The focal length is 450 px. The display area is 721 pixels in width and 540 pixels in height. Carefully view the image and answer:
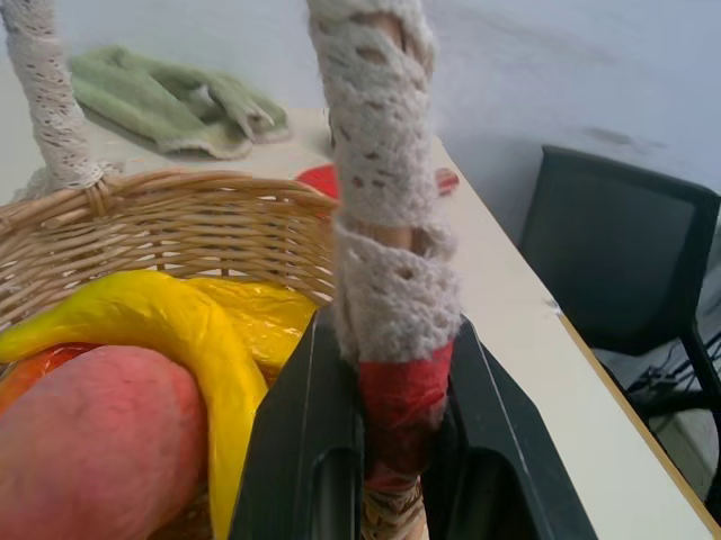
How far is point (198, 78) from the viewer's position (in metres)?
0.541

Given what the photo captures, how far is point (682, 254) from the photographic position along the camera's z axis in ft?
2.779

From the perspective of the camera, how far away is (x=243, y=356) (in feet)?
0.502

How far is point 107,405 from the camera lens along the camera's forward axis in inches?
5.02

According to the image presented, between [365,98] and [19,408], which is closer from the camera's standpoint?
[365,98]

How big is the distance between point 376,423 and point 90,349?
5.37 inches

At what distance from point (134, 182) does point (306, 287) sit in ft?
0.329

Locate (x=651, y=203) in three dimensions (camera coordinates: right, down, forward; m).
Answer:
(0.546, -0.122, 0.809)

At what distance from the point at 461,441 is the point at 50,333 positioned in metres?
0.162

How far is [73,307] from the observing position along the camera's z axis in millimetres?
159

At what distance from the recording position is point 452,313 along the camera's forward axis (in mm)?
60

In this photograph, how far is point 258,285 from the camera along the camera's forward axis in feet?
0.783

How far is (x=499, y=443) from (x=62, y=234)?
216 millimetres

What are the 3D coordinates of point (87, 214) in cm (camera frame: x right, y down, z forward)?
(-12.7, -2.6, 20.9)

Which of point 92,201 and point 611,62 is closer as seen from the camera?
point 92,201

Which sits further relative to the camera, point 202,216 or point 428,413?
point 202,216

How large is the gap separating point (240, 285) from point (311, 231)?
4.7cm

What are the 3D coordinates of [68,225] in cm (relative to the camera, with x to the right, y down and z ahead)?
(-13.3, -2.0, 20.4)

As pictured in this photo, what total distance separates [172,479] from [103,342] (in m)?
0.056

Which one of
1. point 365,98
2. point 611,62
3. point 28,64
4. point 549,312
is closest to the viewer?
point 365,98

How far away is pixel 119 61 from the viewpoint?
52.1 cm

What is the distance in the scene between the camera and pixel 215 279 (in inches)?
9.11

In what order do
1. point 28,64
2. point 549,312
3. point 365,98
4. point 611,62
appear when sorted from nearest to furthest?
point 365,98
point 28,64
point 549,312
point 611,62
